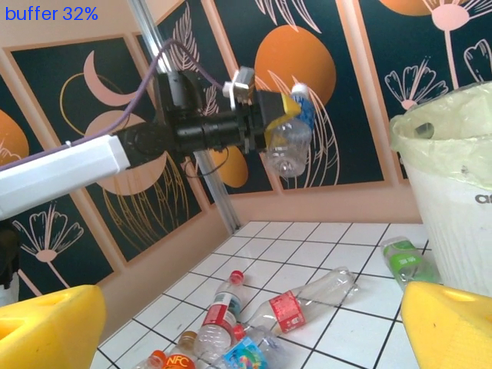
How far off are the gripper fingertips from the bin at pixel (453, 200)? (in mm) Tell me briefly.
The bin at pixel (453, 200) lies roughly 335 millimeters from the fingertips.
